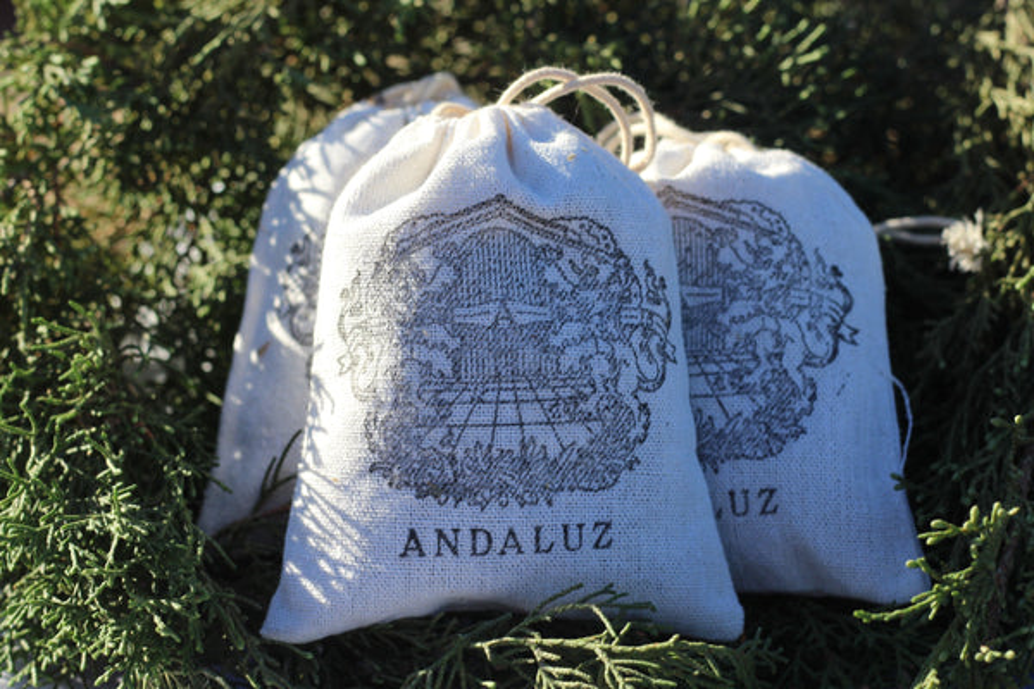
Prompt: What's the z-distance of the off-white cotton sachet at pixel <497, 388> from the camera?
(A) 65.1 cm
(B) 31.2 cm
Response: (B) 31.2 cm

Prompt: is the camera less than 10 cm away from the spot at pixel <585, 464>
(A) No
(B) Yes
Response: (A) No

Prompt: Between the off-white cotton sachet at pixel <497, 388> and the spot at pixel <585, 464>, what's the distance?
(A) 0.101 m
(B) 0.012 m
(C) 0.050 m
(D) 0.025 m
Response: (D) 0.025 m

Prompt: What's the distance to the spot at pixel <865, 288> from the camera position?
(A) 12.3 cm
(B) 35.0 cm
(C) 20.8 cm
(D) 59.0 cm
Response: (B) 35.0 cm

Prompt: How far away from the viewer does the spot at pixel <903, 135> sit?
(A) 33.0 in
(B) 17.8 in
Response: (B) 17.8 in

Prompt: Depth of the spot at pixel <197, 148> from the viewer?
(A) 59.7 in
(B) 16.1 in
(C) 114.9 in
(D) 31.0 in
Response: (B) 16.1 in

